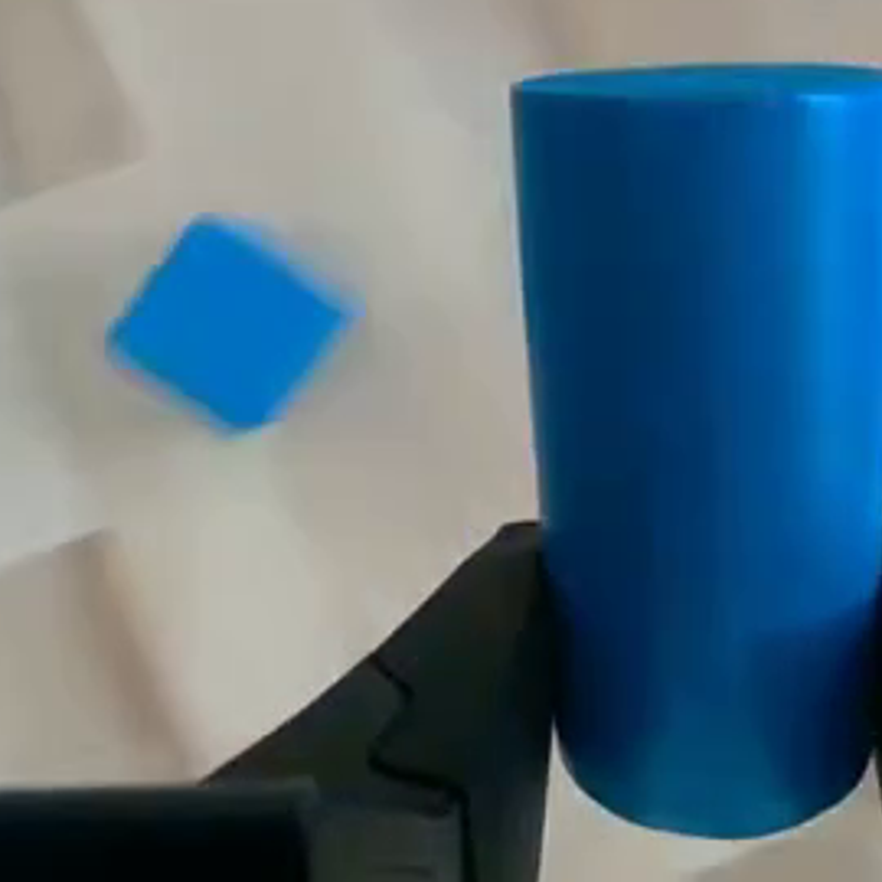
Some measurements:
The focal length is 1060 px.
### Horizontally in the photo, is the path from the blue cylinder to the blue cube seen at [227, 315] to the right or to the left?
left

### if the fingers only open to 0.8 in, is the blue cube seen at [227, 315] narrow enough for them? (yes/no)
no

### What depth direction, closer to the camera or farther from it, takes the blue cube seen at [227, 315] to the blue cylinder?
closer

